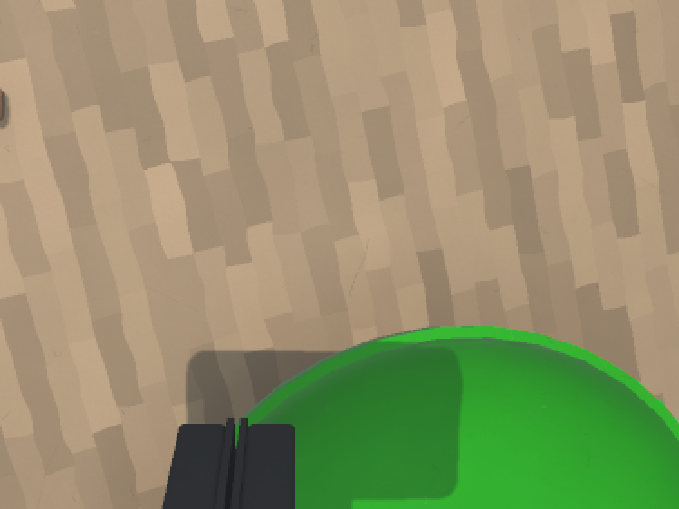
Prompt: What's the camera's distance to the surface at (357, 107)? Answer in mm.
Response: About 264 mm.

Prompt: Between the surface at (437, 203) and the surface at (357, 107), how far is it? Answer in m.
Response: About 0.039 m.

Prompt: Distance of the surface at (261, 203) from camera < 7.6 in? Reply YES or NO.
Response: NO.

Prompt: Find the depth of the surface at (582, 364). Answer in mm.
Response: About 246 mm.

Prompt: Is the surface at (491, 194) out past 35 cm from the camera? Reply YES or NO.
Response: NO.

